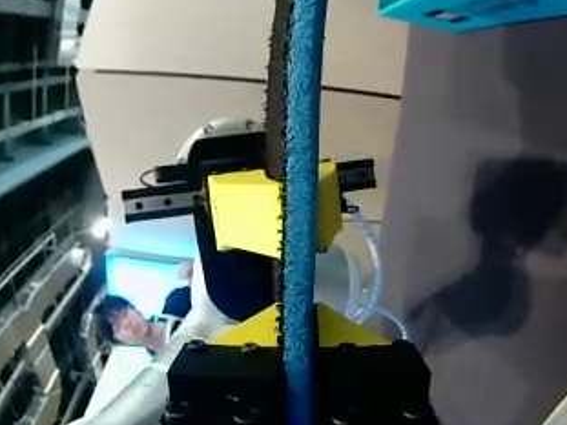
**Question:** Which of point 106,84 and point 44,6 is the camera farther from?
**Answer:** point 44,6

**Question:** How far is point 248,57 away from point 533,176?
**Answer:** approx. 1.30 m

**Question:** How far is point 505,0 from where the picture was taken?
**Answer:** approx. 0.30 m

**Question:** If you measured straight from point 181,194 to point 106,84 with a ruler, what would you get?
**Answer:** approx. 1.53 m

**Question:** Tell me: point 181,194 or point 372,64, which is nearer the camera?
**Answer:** point 181,194

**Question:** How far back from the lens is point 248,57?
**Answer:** approx. 1.45 m

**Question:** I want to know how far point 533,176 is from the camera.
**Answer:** approx. 0.37 m

